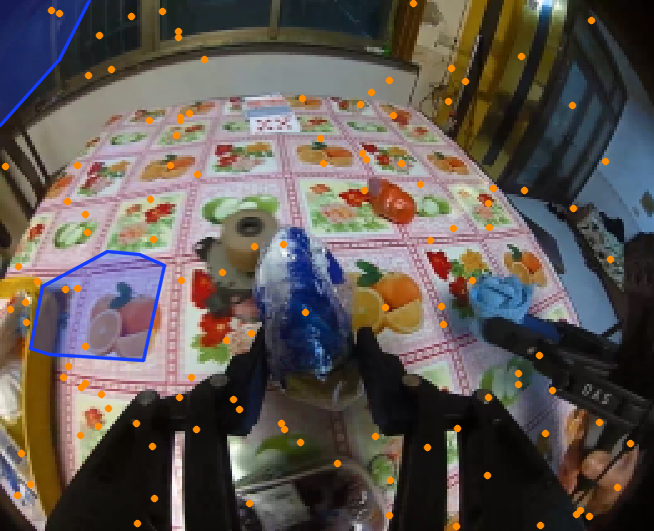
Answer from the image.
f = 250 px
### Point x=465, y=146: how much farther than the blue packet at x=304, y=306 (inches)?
40.7in.

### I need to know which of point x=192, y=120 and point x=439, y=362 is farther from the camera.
Point x=192, y=120.

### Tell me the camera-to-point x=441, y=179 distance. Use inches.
14.4in.

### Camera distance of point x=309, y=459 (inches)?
5.5in.

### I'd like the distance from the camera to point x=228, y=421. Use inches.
2.5in.

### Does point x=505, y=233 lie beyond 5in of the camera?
Yes.

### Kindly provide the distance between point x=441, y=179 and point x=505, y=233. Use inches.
5.5in.

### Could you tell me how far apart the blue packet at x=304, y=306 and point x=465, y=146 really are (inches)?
60.0in.

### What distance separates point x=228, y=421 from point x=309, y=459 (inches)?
4.7in.

